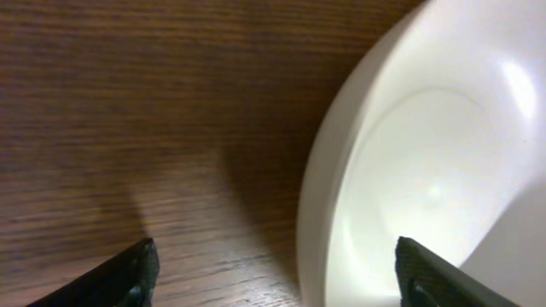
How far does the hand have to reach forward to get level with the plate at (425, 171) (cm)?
6.1
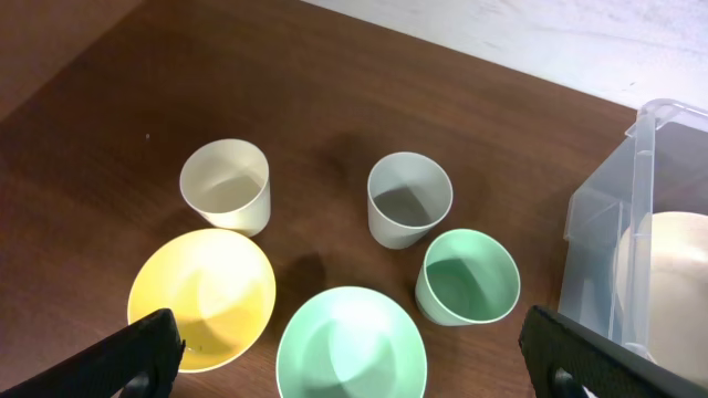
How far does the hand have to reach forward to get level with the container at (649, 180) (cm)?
17.0
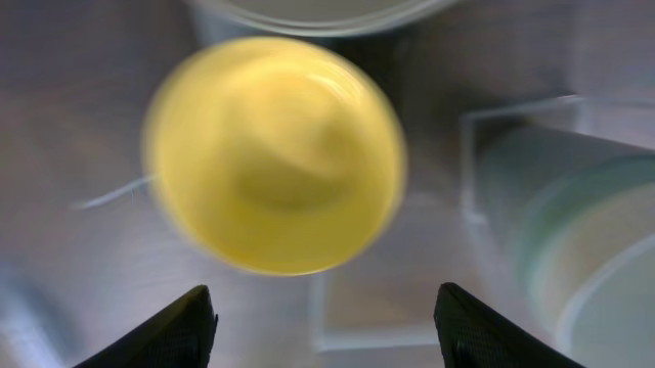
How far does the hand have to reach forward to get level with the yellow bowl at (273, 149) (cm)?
10.9
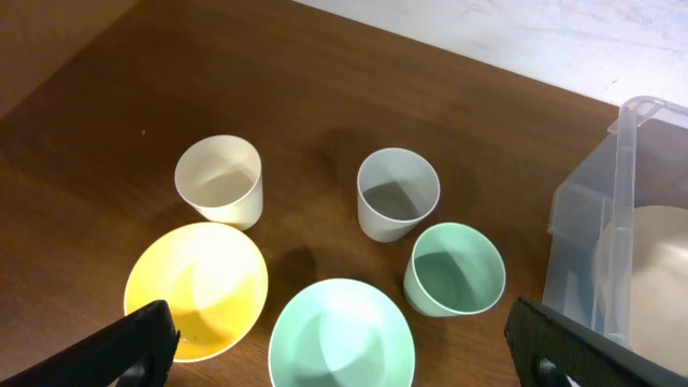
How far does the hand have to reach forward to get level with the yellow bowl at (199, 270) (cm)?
21.1
